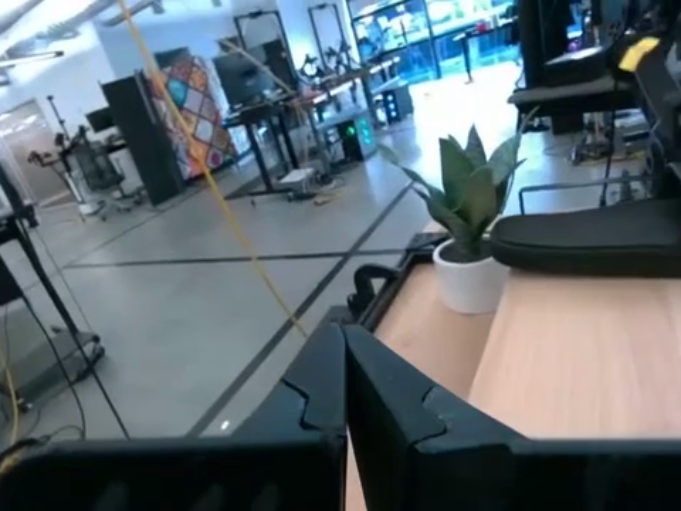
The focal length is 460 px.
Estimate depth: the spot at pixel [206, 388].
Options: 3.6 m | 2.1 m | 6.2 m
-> 2.1 m
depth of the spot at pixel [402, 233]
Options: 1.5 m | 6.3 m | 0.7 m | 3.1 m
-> 3.1 m
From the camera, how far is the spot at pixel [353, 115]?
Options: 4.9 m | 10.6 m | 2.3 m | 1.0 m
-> 4.9 m
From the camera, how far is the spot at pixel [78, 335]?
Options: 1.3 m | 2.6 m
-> 2.6 m
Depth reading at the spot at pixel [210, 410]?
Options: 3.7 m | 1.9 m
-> 1.9 m
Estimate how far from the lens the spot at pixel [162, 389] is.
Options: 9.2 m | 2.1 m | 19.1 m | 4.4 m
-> 2.1 m
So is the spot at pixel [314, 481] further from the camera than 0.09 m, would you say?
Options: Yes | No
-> No
